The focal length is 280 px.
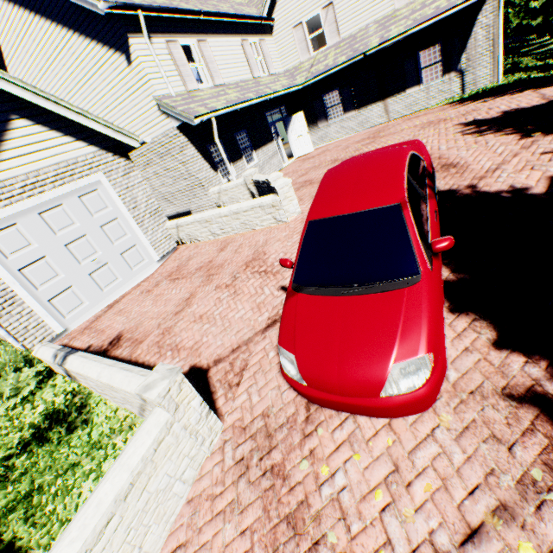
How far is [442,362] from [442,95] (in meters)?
16.2

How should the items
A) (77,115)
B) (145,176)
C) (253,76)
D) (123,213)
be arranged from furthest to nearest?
1. (253,76)
2. (145,176)
3. (123,213)
4. (77,115)

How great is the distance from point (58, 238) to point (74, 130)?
299 centimetres

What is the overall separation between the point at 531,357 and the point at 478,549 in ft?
6.17

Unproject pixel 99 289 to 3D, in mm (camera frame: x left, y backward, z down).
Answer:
(5020, -7855, 380)

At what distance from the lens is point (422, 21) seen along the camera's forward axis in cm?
1177

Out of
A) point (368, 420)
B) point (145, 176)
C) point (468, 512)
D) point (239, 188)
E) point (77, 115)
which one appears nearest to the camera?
point (468, 512)

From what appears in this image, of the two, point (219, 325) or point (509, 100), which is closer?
point (219, 325)

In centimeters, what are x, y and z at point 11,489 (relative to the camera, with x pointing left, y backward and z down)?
(449, -468, 361)

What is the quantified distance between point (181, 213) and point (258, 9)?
1309 cm

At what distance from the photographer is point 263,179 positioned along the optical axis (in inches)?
341

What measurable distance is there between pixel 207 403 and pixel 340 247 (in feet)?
10.3

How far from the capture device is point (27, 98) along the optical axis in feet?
20.6

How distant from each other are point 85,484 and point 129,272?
5665 millimetres

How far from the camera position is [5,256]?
629cm

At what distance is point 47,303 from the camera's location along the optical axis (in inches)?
271

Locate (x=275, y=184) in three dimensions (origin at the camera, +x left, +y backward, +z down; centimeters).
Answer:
(3, -676, -225)

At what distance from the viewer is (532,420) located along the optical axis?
2.60 meters

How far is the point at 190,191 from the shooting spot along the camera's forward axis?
11.6 m

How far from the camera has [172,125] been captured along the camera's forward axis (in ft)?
33.0

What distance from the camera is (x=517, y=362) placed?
2971 mm

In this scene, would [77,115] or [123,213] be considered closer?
[77,115]

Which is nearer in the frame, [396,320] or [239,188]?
[396,320]
